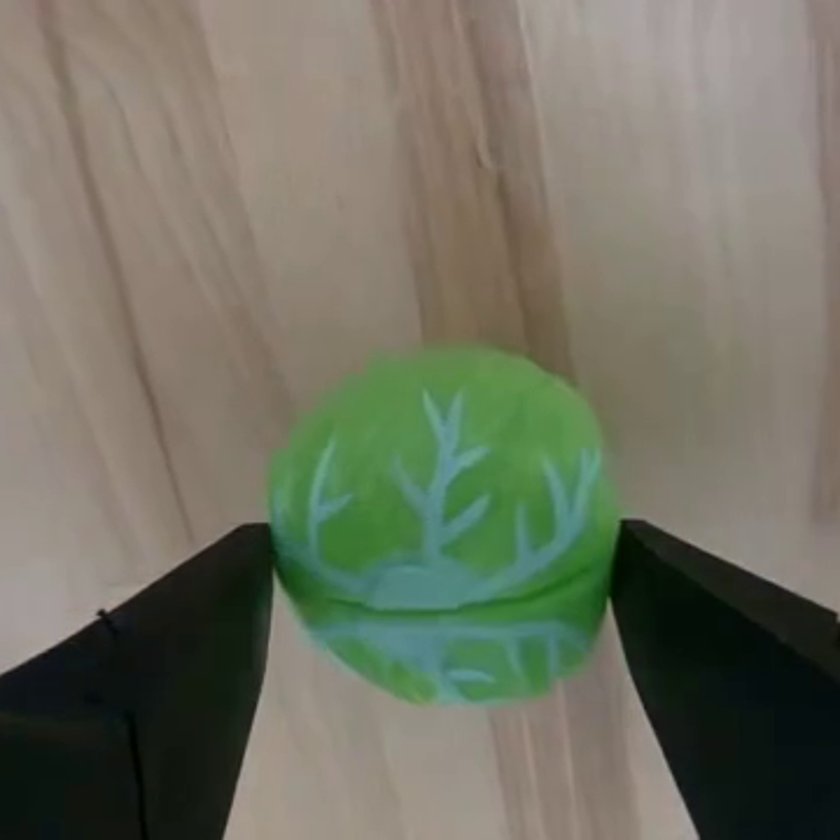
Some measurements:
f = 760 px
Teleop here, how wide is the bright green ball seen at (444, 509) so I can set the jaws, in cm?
Close to 4.4 centimetres.
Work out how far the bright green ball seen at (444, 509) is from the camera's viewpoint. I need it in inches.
Roughly 3.6 inches from the viewpoint.
